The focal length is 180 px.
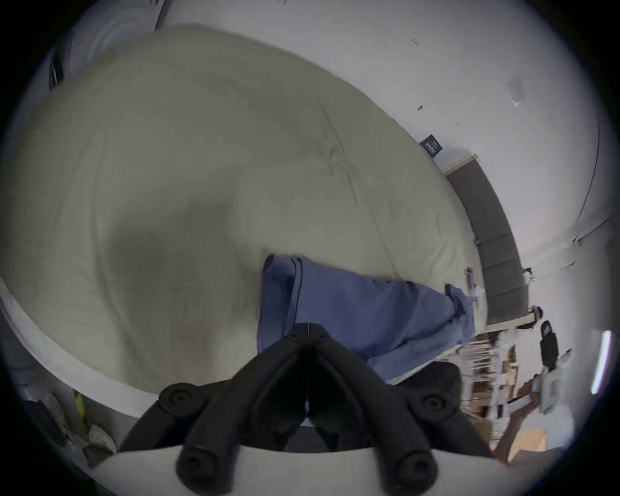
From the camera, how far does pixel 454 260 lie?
50.8cm

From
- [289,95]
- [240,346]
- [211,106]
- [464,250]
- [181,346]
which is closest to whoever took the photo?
[181,346]

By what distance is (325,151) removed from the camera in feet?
0.867

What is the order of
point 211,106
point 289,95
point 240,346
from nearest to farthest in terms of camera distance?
1. point 240,346
2. point 211,106
3. point 289,95

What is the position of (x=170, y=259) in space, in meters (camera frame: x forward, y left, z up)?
(0.116, 0.109, -0.008)

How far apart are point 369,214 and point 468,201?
1.184 metres

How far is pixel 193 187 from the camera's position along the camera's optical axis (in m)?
0.141

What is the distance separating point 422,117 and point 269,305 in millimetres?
1320

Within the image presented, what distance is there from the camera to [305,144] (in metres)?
0.243

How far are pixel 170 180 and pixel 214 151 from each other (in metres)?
0.059

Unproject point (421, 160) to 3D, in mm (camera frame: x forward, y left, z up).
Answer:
(706, -528, 420)

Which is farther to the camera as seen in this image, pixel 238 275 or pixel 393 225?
pixel 393 225

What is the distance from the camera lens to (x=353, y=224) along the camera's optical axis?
0.243m

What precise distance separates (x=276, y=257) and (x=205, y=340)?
0.308 ft

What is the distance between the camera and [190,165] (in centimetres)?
14.4

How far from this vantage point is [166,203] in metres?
0.124

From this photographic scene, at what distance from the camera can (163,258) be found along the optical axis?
0.370 feet

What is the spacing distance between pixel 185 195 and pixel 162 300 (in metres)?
0.092

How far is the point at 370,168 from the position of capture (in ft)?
1.082

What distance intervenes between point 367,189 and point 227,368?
31.3 cm

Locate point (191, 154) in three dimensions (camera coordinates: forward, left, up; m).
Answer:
(0.147, 0.122, 0.097)

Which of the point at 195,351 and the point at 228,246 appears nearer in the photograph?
the point at 195,351

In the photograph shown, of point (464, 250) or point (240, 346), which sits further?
point (464, 250)
